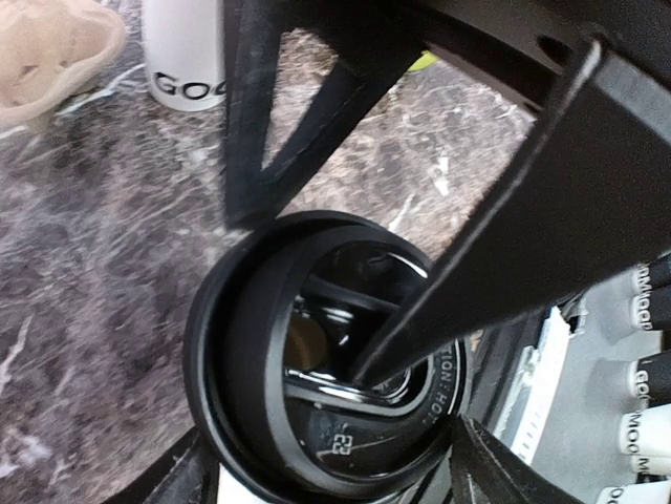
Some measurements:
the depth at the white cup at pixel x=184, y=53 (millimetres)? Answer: It's roughly 164 mm from the lens.
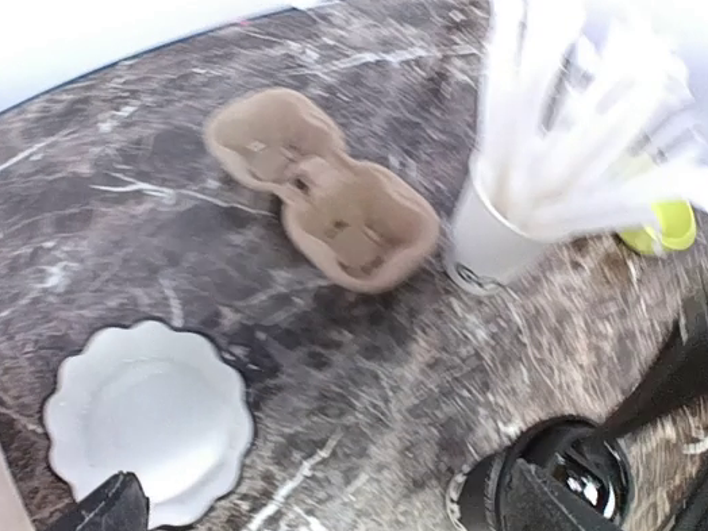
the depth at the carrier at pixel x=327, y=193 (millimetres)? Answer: It's roughly 359 mm from the lens.
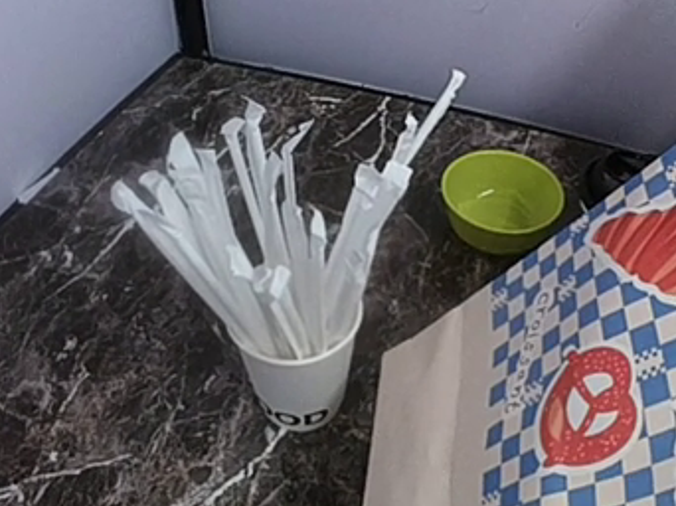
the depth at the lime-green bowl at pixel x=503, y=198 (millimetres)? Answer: It's roughly 641 mm from the lens.
